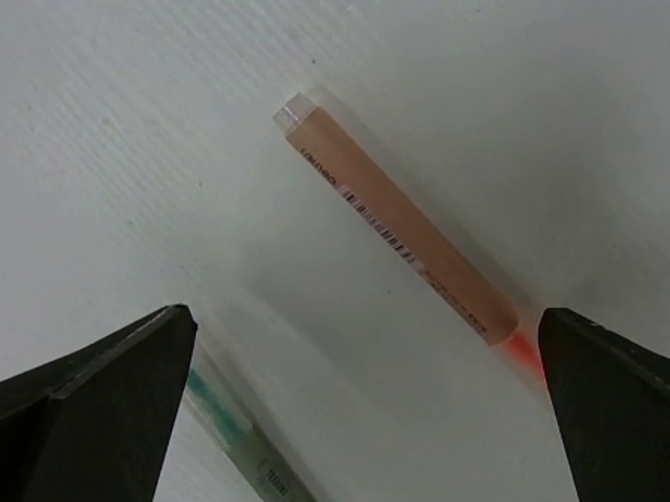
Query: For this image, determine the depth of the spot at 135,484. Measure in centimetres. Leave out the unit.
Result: 11.7
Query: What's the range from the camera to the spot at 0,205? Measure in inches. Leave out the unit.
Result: 7.0
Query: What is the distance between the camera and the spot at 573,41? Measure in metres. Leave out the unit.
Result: 0.133
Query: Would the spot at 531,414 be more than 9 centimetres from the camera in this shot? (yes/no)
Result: yes
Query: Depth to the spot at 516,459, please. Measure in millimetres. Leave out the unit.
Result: 178
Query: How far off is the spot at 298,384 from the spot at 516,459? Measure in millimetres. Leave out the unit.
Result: 70
